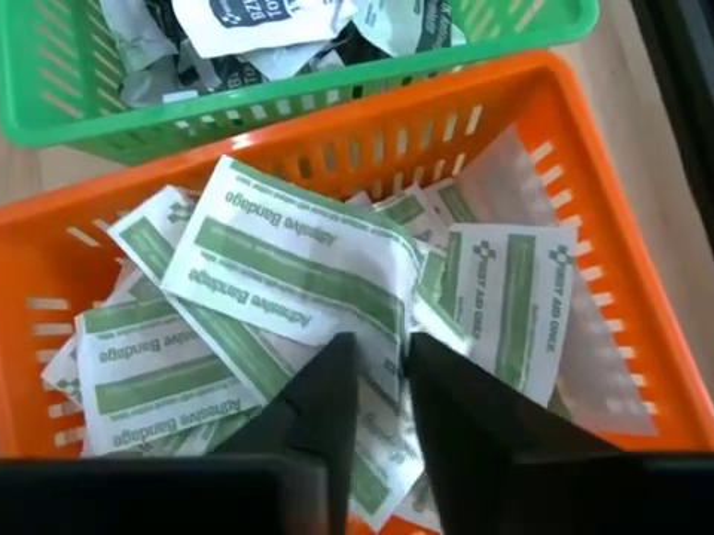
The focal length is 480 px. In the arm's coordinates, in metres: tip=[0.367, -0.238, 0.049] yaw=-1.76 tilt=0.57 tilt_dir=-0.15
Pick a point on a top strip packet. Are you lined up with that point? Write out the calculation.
Top strip packet: pixel (371, 349)
Spot straight below the gripper: (389, 348)
Offset right in the image ≈ -0.004 m
Offset up in the image ≈ 0.000 m
Image right, in the arm's axes = (cos(yaw), sin(yaw)) = (cos(-1.76), sin(-1.76)) = (-0.188, -0.982)
Image up, in the arm's axes = (-sin(yaw), cos(yaw)) = (0.982, -0.188)
Move = offset right * image right + offset up * image up = -0.004 * (-0.188, -0.982) + 0.000 * (0.982, -0.188) = (0.001, 0.004) m
Target = tip + move = (0.367, -0.238) + (0.001, 0.004) = (0.368, -0.234) m
Distance to move = sqrt(0.001^2 + 0.004^2) = 0.004 m
Lined up (within 0.02 m)? 0.004 < 0.02, so yes
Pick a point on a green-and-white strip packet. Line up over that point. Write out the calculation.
Green-and-white strip packet: pixel (281, 268)
Spot straight below the gripper: (389, 348)
Offset right in the image ≈ -0.025 m
Offset up in the image ≈ 0.020 m
Image right, in the arm's axes = (cos(yaw), sin(yaw)) = (cos(-1.76), sin(-1.76)) = (-0.188, -0.982)
Image up, in the arm's axes = (-sin(yaw), cos(yaw)) = (0.982, -0.188)
Move = offset right * image right + offset up * image up = -0.025 * (-0.188, -0.982) + 0.020 * (0.982, -0.188) = (0.024, 0.021) m
Target = tip + move = (0.367, -0.238) + (0.024, 0.021) = (0.391, -0.217) m
Distance to move = sqrt(0.024^2 + 0.021^2) = 0.032 m
Lined up before moving (within 0.02 m)? 0.032 >= 0.02, so no
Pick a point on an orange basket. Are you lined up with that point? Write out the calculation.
Orange basket: pixel (668, 378)
Spot straight below the gripper: (389, 348)
Offset right in the image ≈ 0.063 m
Offset up in the image ≈ -0.006 m
Image right, in the arm's axes = (cos(yaw), sin(yaw)) = (cos(-1.76), sin(-1.76)) = (-0.188, -0.982)
Image up, in the arm's axes = (-sin(yaw), cos(yaw)) = (0.982, -0.188)
Move = offset right * image right + offset up * image up = 0.063 * (-0.188, -0.982) + (-0.006) * (0.982, -0.188) = (-0.018, -0.061) m
Target = tip + move = (0.367, -0.238) + (-0.018, -0.061) = (0.349, -0.299) m
Distance to move = sqrt((-0.018)^2 + (-0.061)^2) = 0.064 m
Lined up (within 0.02 m)? 0.064 >= 0.02, so no
